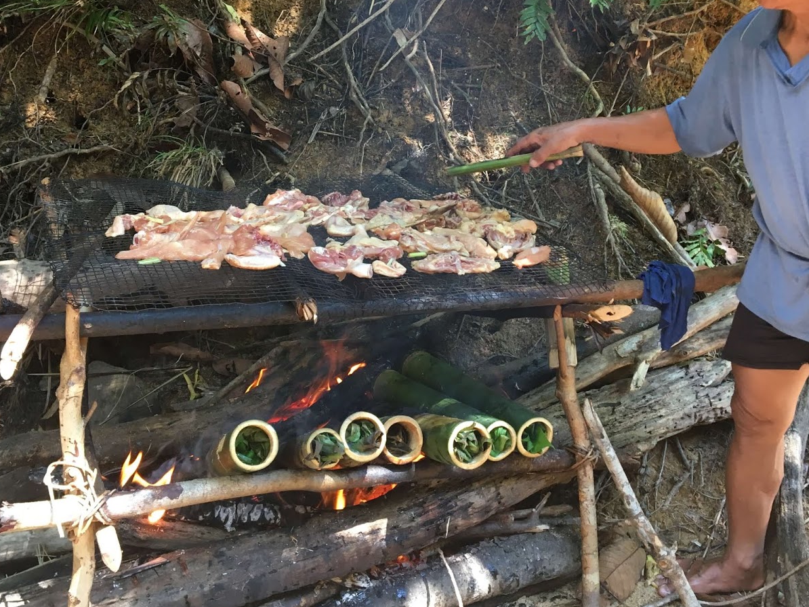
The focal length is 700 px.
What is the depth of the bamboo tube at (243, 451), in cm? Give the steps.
Edges: (210, 452), (277, 452)
Physical size ≈ 28.7 cm
Apparent size = 277 - 210 = 67 px
Depth = focal length · physical size / apparent size = 700 · 28.7 / 67 = 299.9 cm
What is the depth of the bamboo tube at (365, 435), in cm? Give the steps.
Edges: (359, 411), (359, 465)
Physical size ≈ 24.3 cm
Apparent size = 465 - 411 = 54 px
Depth = focal length · physical size / apparent size = 700 · 24.3 / 54 = 315.0 cm
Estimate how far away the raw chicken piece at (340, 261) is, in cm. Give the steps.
Edges: (309, 259), (364, 257)
Physical size ≈ 27.1 cm
Apparent size = √((364 - 309)² + (259 - 257)²) = 55 px
Depth = focal length · physical size / apparent size = 700 · 27.1 / 55 = 344.9 cm
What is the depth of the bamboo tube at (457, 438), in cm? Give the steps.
Edges: (422, 435), (490, 448)
Physical size ≈ 31.8 cm
Apparent size = √((490 - 422)² + (448 - 435)²) = 69 px
Depth = focal length · physical size / apparent size = 700 · 31.8 / 69 = 322.6 cm
